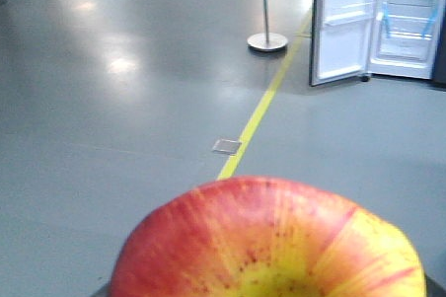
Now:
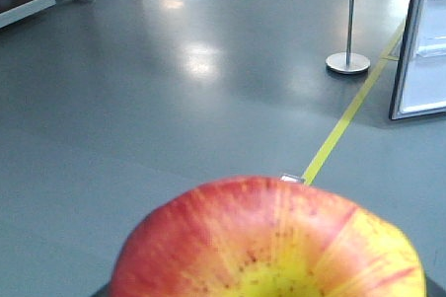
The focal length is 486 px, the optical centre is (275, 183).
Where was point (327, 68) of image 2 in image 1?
[249, 47]
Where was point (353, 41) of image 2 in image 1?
[270, 23]
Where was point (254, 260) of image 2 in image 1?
moved
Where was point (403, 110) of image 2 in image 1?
[320, 76]
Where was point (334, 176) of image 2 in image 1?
[267, 137]
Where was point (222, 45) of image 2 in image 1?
[145, 34]
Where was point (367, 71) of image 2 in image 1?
[286, 47]
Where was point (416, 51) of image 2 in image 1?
[325, 21]
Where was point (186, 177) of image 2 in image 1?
[130, 151]
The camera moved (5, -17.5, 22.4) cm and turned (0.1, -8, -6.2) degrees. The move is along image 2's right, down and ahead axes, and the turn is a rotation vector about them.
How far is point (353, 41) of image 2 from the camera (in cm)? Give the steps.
Match in image 1: (270, 23)
Lens distortion: small
Corrected for the turn = (270, 23) rotated by (-0.1, 8, 6.2) degrees = (356, 26)
Shift in y = 26 - 41 = -15 px
Pixels from centre = 26 - 183 = -157 px
Depth = (focal length * move down - pixels from centre * move ahead) / shift = (486 * (-17.5) - (-157) * 22.4) / (-15) = (-8505 - (-3516.8)) / (-15) = -4988.2 / (-15) = 332.5 cm
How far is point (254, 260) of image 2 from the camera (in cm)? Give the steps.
Match in image 1: it moved, so can't triangulate
Depth by eye: about 9.2 cm
